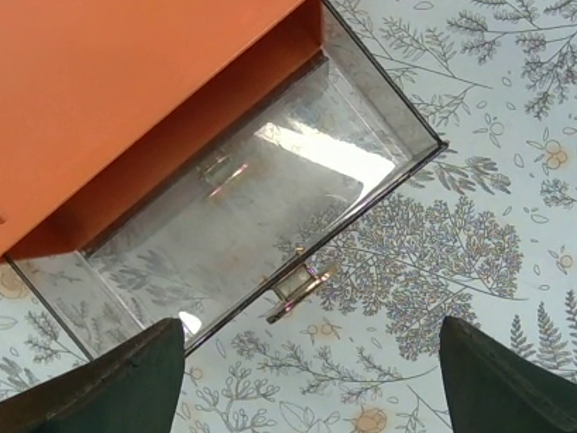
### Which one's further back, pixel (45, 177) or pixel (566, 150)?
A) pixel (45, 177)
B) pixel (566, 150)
B

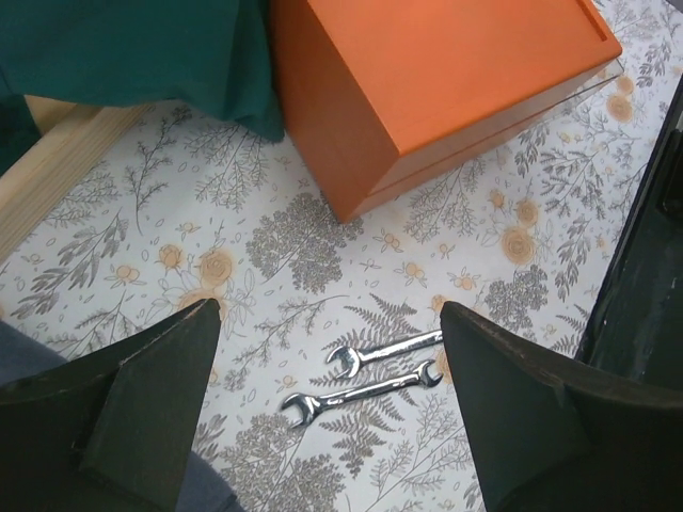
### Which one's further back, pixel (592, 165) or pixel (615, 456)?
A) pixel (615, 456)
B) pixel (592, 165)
B

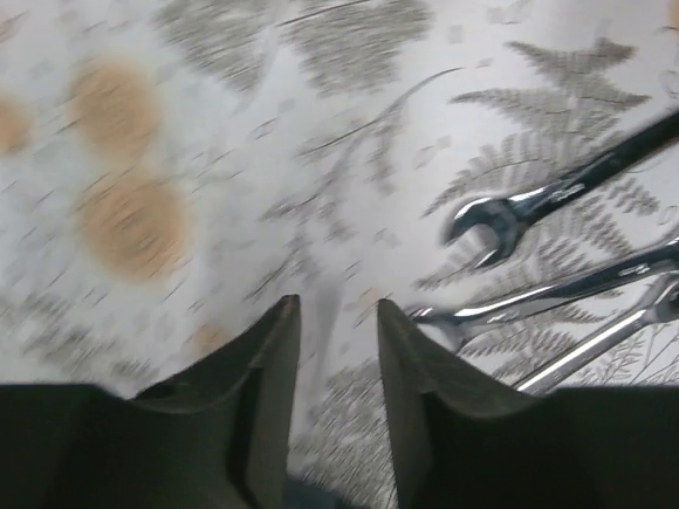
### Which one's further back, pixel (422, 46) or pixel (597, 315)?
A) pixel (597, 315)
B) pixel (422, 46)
A

